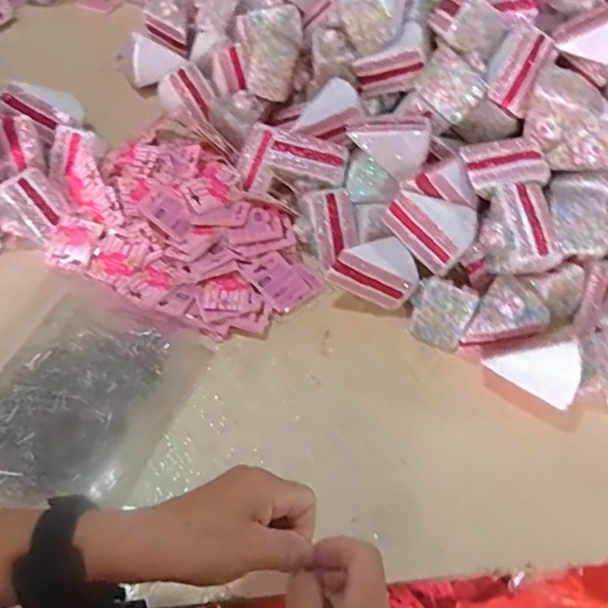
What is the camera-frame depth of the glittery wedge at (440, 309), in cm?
56.4
